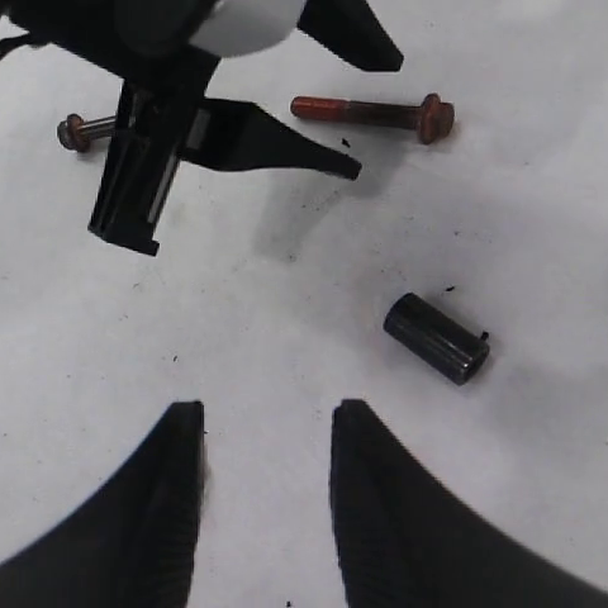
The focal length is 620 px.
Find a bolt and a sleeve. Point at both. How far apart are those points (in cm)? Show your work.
Bolt: at (374, 114), depth ≈ 26.1 cm
Sleeve: at (436, 337), depth ≈ 21.6 cm
Offset across the image ≈ 9.0 cm
Depth offset = 26.1 - 21.6 = 4.5 cm
Distance = √(offset across the image² + depth offset²) = √(9.0² + 4.5²) = 10.1 cm
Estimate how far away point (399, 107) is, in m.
0.256
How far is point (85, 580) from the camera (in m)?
0.062
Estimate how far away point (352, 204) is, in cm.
26.0
